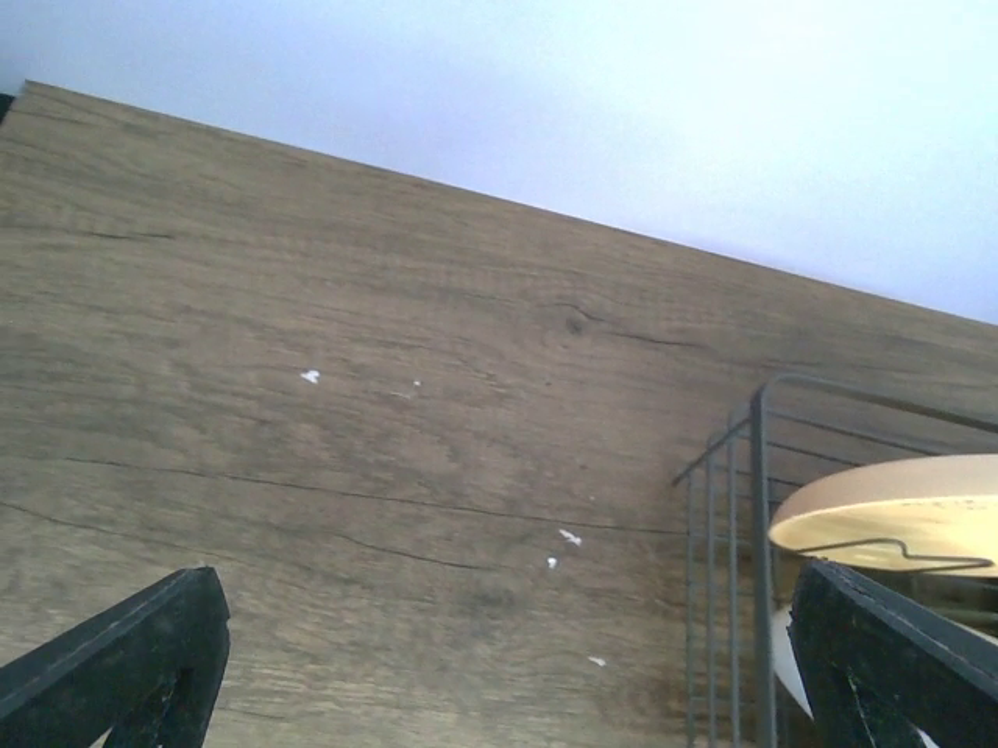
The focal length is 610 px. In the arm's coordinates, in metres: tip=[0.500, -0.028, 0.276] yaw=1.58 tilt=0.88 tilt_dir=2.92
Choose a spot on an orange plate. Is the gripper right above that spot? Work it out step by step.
Orange plate: pixel (906, 511)
Going straight down, the gripper lands at: (380, 633)
Gap right in the picture ~ 0.223 m
Gap up in the picture ~ 0.048 m
Picture right, in the arm's axes = (cos(yaw), sin(yaw)) = (cos(1.58), sin(1.58)) = (-0.009, 1.000)
Picture up, in the arm's axes = (-sin(yaw), cos(yaw)) = (-1.000, -0.009)
Move = gap right * picture right + gap up * picture up = 0.223 * (-0.009, 1.000) + 0.048 * (-1.000, -0.009) = (-0.050, 0.223) m
Goal = tip + move = (0.500, -0.028) + (-0.050, 0.223) = (0.450, 0.195) m
Distance to move = sqrt((-0.050)**2 + 0.223**2) = 0.229 m
Lined up (within 0.02 m)? 0.229 >= 0.02, so no
